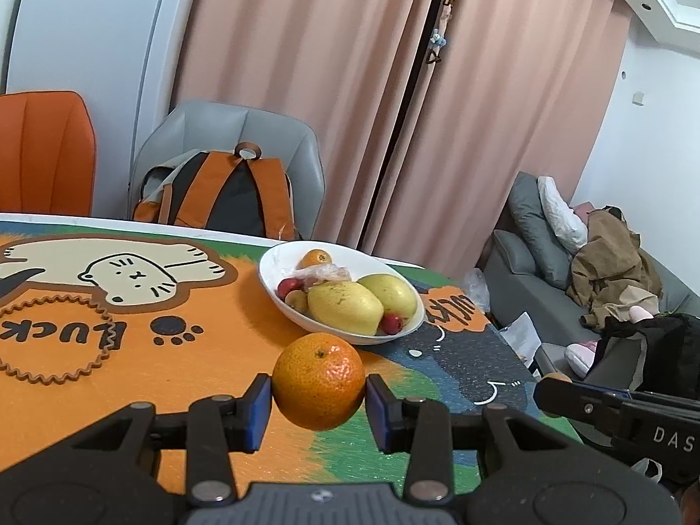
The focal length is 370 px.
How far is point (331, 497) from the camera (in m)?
0.059
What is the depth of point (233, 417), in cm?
10.1
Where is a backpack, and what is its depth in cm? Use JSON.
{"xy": [203, 190], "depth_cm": 74.0}
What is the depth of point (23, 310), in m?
0.293
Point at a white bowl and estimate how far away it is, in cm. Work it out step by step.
Location: (283, 257)
Edge pixels: (258, 269), (424, 317)
Span in the image = √((424 - 258)² + (317 - 269)²) = 173 px
Actual span ≈ 19.9 cm
Depth = focal length × actual span / span in the image = 370 × 19.9 / 173 = 42.6 cm
